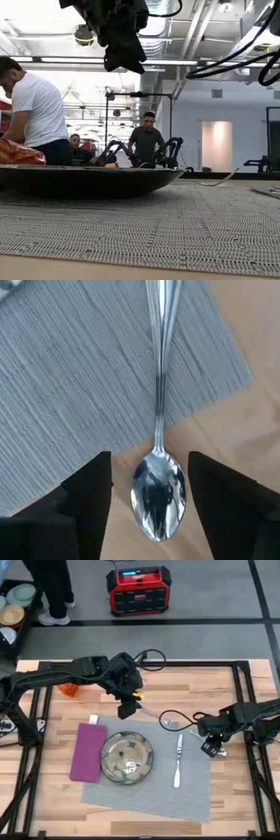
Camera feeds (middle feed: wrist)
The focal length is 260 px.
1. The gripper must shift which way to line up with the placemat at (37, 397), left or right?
left
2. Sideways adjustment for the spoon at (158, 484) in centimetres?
right 0.8
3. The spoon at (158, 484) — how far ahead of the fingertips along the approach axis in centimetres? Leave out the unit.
4.4
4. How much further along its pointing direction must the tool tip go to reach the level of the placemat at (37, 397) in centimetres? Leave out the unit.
7.4
